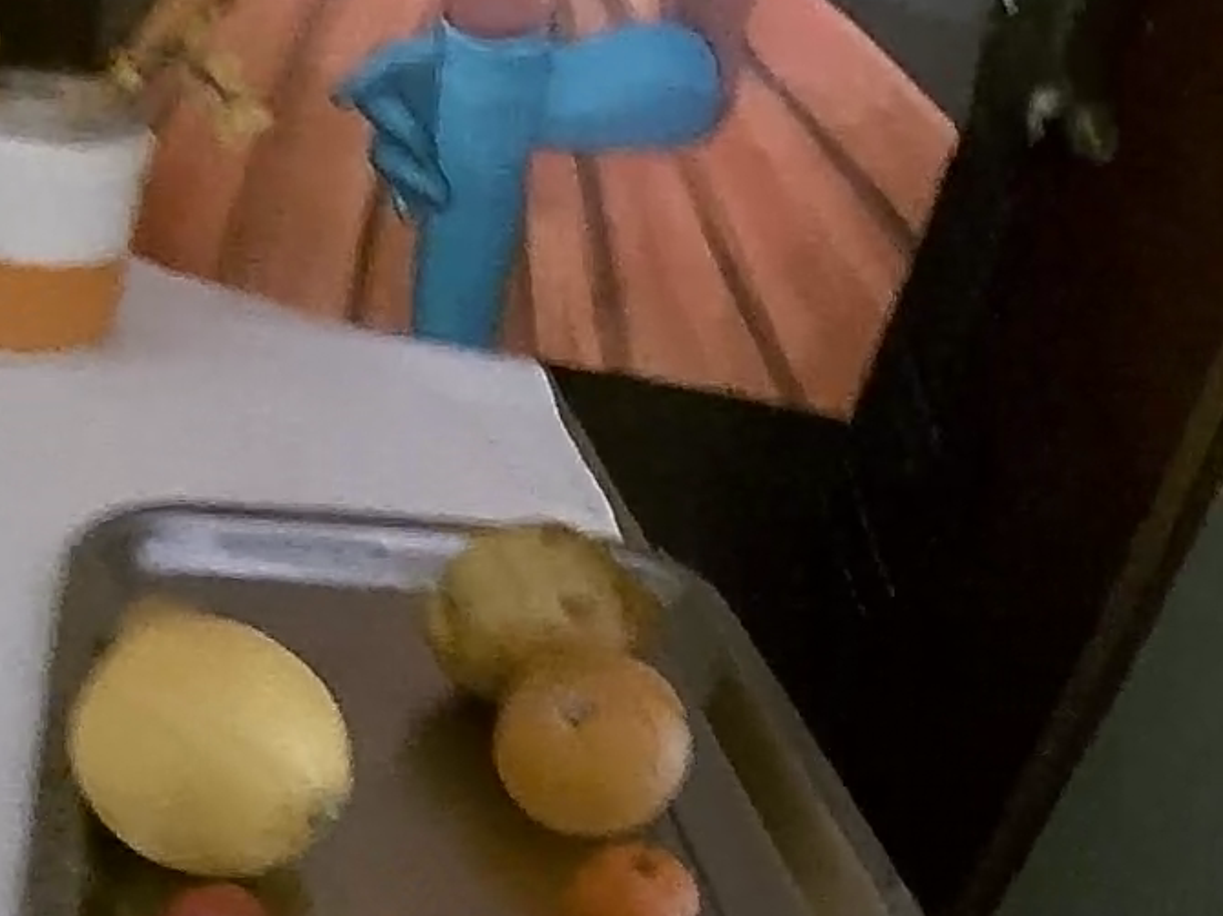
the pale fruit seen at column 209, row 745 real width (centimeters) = 6
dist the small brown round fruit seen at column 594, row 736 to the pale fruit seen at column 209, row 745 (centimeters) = 10
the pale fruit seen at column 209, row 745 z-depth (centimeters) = 28
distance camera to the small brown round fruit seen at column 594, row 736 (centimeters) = 33
